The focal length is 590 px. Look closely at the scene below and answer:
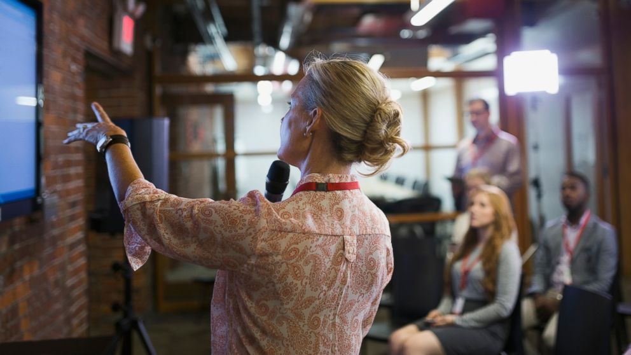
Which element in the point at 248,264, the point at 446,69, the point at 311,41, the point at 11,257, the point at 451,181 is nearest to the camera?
the point at 248,264

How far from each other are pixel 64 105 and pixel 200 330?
237 cm

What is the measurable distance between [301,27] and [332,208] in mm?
6407

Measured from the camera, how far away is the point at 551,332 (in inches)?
119

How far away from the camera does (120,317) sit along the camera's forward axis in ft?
15.4

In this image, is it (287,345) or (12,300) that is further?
(12,300)

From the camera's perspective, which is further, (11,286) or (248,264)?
(11,286)

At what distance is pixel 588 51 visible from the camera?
19.7 feet

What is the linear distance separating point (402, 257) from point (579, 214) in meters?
1.20

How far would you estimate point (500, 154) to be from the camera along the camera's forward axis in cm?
456

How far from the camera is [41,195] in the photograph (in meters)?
2.27

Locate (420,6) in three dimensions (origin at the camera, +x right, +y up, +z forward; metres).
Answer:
(0.71, 1.15, 3.96)

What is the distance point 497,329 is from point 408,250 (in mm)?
1123

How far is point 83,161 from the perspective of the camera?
10.5 ft

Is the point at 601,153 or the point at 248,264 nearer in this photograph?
the point at 248,264

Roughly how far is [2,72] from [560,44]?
570cm

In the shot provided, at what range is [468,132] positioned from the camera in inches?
216

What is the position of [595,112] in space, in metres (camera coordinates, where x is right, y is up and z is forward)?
(2.75, 0.64, 5.77)

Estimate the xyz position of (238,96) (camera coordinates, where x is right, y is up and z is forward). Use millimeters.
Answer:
(-681, 714, 5168)

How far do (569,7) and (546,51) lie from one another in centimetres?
160

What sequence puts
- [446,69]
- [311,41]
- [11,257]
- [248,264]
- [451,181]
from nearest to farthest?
[248,264], [11,257], [451,181], [446,69], [311,41]

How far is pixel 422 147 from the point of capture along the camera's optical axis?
537 centimetres

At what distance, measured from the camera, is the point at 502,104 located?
5426mm
